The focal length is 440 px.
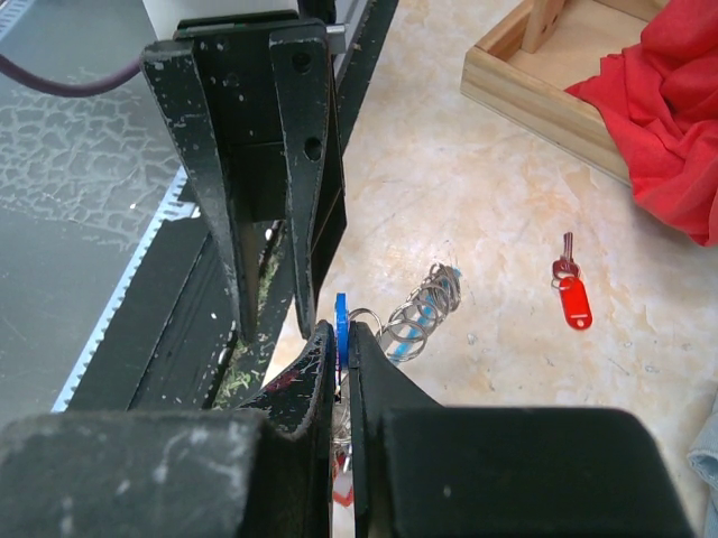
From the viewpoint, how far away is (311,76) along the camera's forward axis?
0.166 meters

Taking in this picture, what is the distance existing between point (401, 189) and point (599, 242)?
0.639 feet

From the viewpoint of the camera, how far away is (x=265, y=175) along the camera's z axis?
0.211 meters

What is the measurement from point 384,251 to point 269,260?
0.114 m

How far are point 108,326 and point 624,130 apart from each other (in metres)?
0.501

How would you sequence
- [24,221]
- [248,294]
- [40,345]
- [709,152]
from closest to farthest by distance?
1. [248,294]
2. [709,152]
3. [40,345]
4. [24,221]

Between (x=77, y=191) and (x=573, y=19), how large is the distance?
606 millimetres

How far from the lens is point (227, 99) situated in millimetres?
181

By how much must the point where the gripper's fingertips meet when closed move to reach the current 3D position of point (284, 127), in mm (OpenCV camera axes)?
(-26, -78, 25)

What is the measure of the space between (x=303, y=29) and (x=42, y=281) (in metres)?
0.402

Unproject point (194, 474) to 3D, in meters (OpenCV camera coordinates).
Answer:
(-0.012, 0.014, 0.031)

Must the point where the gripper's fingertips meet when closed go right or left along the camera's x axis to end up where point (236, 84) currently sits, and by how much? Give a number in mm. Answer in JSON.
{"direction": "left", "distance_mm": 46}

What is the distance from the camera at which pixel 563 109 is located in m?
0.419

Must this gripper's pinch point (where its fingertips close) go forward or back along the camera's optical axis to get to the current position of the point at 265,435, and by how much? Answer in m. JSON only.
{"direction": "back", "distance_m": 0.116}

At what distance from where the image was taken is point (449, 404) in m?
0.357

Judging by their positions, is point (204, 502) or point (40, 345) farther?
point (40, 345)

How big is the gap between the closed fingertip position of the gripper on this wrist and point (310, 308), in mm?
46

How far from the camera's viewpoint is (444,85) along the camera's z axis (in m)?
0.505

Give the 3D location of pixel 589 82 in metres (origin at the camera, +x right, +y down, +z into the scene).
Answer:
(0.229, -0.189, 0.432)

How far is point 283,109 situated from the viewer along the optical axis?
0.560 ft

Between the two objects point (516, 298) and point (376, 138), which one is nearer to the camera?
point (516, 298)

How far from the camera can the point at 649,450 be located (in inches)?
1.31

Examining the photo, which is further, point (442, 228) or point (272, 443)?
point (442, 228)

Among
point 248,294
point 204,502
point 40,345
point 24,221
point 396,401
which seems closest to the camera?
point 204,502

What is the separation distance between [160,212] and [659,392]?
0.483 metres

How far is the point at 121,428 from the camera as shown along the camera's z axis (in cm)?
3.3

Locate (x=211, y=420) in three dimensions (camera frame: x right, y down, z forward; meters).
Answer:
(-0.011, 0.011, 0.033)
